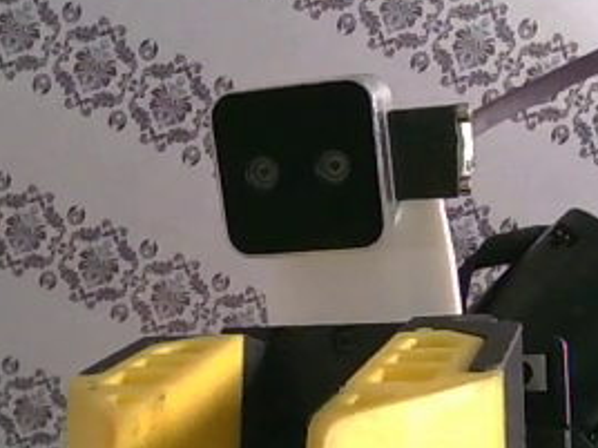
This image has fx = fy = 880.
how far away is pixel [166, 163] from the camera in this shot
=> Around 25.7 in
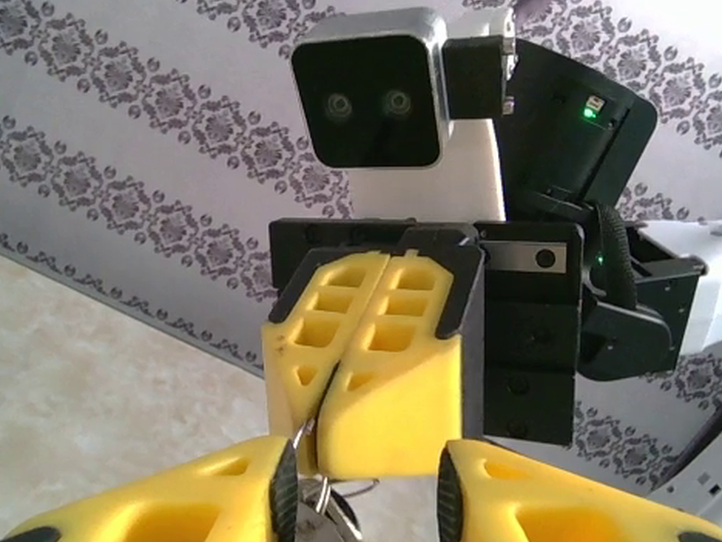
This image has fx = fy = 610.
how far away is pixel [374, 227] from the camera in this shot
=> Around 7.6 in
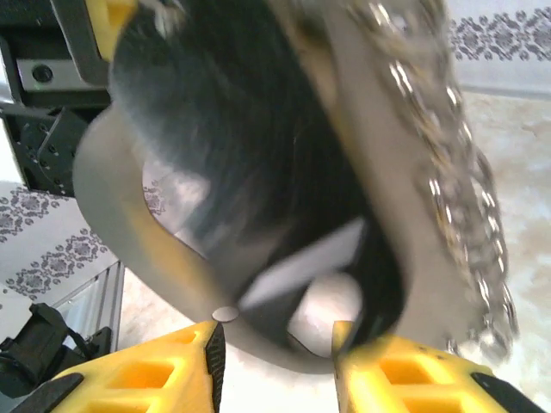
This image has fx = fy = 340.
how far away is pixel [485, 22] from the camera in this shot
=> Around 20.2 in
